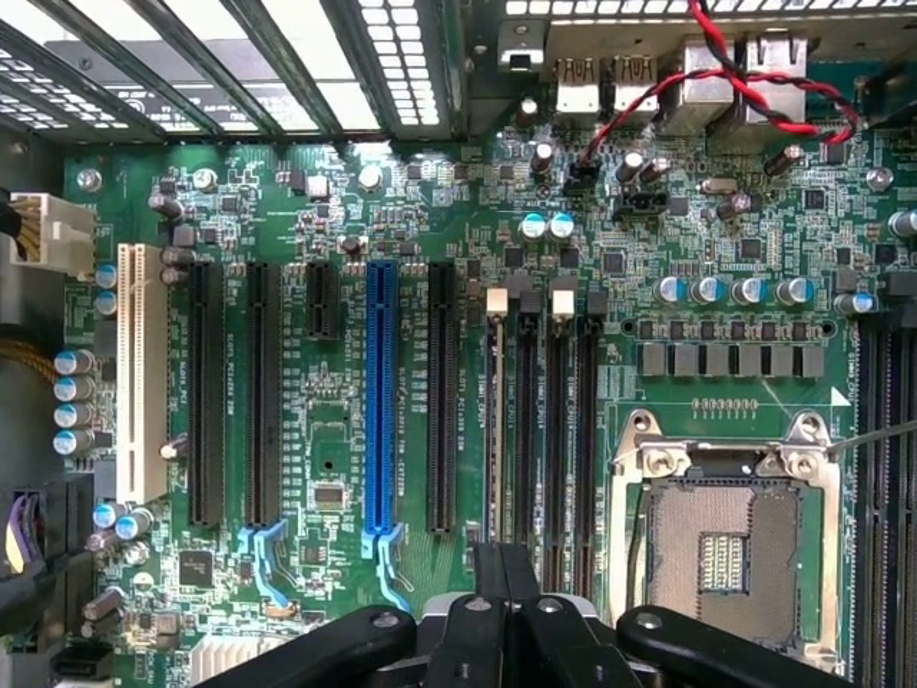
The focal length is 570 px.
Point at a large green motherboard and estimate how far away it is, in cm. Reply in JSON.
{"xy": [377, 251], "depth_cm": 19.5}
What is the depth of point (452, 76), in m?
0.151
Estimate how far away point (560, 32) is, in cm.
15.9
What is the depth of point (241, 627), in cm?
19.8
